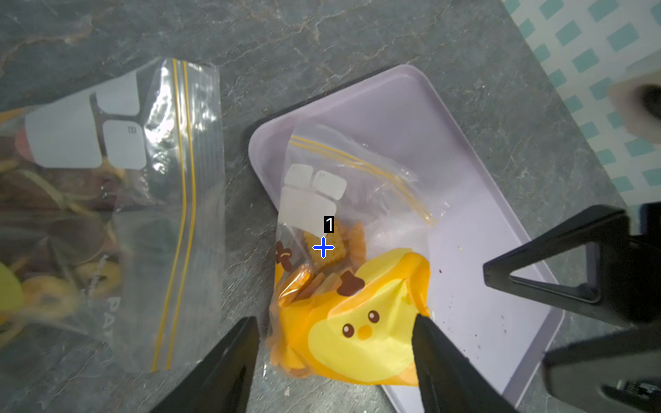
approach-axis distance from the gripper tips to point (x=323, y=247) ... 3.5 inches
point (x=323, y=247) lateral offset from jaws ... left 0.3 inches
